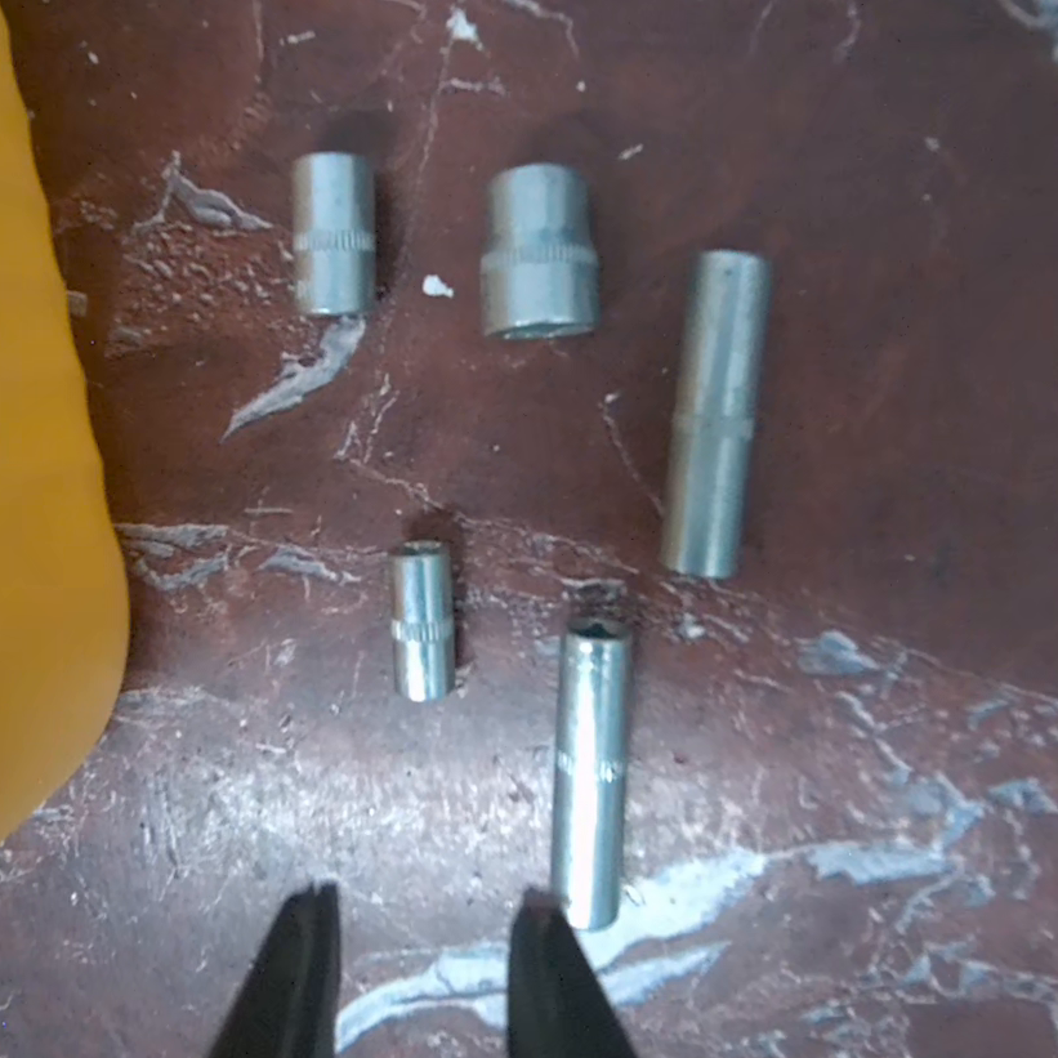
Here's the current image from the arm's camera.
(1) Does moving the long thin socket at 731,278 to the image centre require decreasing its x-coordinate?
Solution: yes
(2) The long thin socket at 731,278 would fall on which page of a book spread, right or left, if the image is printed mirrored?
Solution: left
